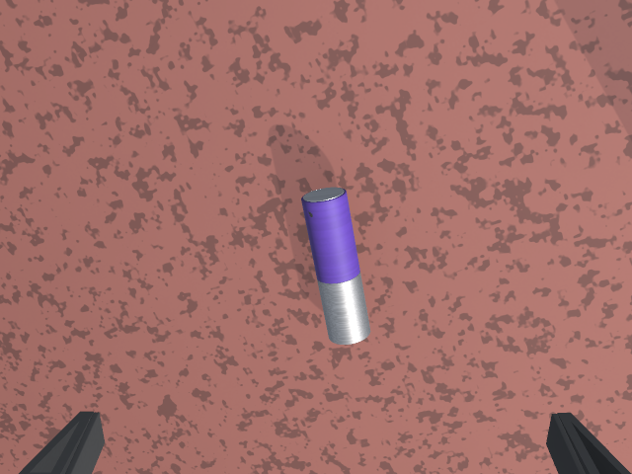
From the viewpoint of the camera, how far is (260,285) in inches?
9.05

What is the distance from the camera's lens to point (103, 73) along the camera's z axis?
0.210 metres

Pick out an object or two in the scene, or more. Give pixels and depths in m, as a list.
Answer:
- battery (337,265): 0.207 m

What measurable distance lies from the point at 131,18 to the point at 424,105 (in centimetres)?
9.2

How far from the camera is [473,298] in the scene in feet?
0.724

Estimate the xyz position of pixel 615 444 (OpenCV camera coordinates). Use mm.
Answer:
(105, 73, 234)

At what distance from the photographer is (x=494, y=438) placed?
9.44 inches

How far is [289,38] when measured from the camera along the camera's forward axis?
0.198m

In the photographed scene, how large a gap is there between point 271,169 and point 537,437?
134mm

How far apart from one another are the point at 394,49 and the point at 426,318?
0.293ft

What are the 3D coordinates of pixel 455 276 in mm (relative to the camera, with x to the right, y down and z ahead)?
(46, 13, 219)

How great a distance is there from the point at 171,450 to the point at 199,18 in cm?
16.4

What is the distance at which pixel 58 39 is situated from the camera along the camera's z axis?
0.208 meters

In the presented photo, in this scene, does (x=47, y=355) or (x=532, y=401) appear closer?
(x=532, y=401)

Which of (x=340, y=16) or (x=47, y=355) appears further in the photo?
(x=47, y=355)

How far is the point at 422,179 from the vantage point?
20.8 cm

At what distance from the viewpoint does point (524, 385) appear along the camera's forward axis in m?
0.230

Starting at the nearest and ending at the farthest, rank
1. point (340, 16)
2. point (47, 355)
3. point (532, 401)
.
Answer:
point (340, 16) < point (532, 401) < point (47, 355)
